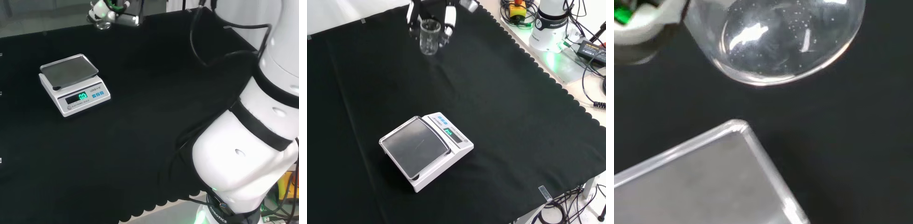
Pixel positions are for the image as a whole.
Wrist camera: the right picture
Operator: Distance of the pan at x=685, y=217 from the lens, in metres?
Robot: Looks like 0.418m.
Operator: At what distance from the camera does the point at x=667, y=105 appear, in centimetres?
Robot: 59.2cm.
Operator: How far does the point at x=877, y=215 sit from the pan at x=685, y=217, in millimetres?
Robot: Somewhere around 154mm.
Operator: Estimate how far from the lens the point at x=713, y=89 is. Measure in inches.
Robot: Estimated at 22.6in.
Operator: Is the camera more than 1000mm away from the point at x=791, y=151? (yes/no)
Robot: No
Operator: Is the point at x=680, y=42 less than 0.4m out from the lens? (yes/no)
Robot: No
